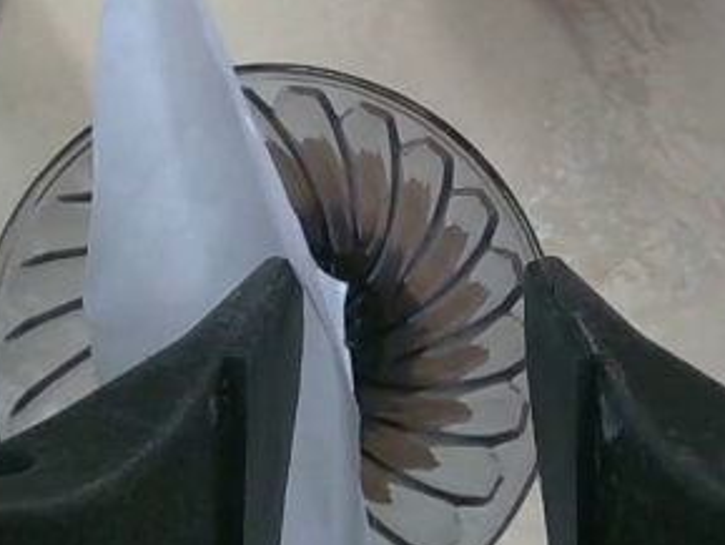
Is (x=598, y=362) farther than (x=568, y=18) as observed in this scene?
No

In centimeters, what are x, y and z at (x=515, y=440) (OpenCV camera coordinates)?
(3.0, 3.2, 19.2)

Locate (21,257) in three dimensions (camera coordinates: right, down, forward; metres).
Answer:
(-0.064, -0.003, 0.189)

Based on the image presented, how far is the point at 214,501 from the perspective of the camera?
88mm

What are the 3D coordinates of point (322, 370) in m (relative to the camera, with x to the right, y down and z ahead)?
(-0.006, 0.014, 0.152)

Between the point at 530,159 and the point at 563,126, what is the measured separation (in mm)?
19

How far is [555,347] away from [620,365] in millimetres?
14

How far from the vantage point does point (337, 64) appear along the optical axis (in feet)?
1.256

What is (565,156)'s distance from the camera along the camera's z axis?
0.388 m

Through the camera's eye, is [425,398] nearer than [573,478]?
No

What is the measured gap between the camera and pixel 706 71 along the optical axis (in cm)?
38.5

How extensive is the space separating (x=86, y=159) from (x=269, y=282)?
0.238ft

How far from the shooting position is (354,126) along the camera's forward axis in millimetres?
194

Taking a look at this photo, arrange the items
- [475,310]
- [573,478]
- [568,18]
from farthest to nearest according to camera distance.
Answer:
1. [568,18]
2. [475,310]
3. [573,478]

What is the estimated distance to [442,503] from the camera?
0.643ft

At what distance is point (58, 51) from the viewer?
38.1cm

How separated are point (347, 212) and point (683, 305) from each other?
0.234m

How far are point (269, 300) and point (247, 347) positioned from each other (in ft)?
0.057

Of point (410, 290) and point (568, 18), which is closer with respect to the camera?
point (410, 290)

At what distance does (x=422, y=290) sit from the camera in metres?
0.204

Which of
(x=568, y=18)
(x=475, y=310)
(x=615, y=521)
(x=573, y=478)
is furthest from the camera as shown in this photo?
(x=568, y=18)

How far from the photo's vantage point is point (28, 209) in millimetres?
188

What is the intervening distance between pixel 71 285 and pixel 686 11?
0.937 feet
